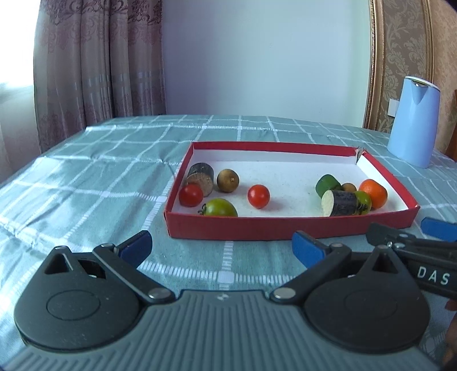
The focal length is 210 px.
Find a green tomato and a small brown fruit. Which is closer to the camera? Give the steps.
Green tomato: pixel (218, 206), depth ≈ 20.4 cm
Small brown fruit: pixel (227, 179), depth ≈ 26.5 cm
Compare the depths: 20.4 < 26.5
Closer to the camera: green tomato
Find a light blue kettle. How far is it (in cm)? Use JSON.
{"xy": [403, 146], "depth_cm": 40.7}
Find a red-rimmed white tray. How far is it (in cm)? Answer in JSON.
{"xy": [289, 169], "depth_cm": 33.4}
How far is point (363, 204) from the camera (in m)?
0.210
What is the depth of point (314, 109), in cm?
105.4
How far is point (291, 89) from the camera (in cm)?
104.9
